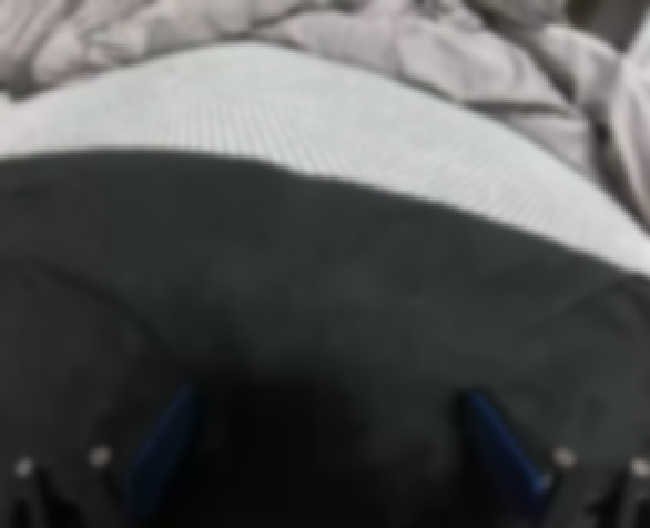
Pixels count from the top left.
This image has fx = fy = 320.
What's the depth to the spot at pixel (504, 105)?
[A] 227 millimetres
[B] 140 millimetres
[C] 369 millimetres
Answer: [C] 369 millimetres
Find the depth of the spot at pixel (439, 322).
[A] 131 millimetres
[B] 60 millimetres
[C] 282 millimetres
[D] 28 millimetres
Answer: [A] 131 millimetres
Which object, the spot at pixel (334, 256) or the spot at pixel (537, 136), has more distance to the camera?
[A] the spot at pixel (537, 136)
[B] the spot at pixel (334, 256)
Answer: [A] the spot at pixel (537, 136)
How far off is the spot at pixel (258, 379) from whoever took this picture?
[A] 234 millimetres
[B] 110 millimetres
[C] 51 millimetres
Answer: [B] 110 millimetres
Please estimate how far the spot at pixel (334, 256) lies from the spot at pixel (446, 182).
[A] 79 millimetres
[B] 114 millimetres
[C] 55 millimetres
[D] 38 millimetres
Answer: [B] 114 millimetres
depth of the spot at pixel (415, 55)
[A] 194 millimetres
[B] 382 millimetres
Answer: [B] 382 millimetres
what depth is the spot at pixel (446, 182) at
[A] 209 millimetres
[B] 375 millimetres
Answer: [A] 209 millimetres
